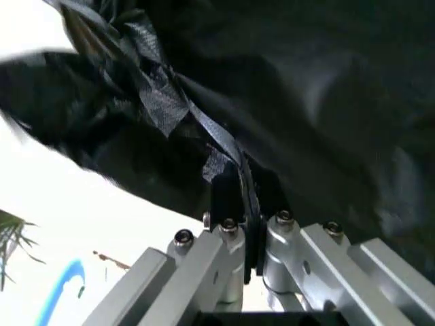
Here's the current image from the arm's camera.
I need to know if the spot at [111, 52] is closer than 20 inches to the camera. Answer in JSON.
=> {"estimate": true}
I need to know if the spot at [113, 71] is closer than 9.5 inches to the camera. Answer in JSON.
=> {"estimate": true}
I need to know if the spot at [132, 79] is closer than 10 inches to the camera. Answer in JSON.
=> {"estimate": true}
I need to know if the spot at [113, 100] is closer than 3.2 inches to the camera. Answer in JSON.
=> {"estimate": false}
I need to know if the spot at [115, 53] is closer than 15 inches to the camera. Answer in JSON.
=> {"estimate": true}
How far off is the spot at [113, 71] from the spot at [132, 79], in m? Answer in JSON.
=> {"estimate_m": 0.018}
